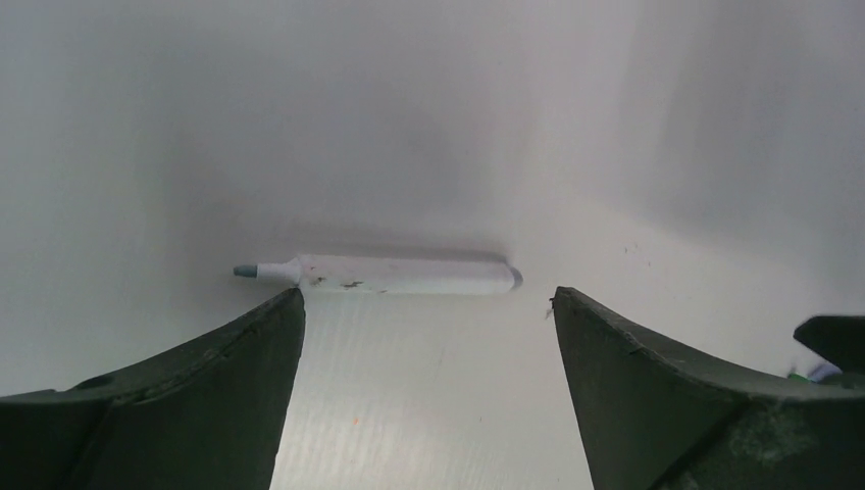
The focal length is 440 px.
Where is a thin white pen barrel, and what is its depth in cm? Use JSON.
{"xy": [335, 273], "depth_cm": 15.7}
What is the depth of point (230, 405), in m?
0.094
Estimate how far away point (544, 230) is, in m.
0.203
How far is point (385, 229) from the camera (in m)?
0.164
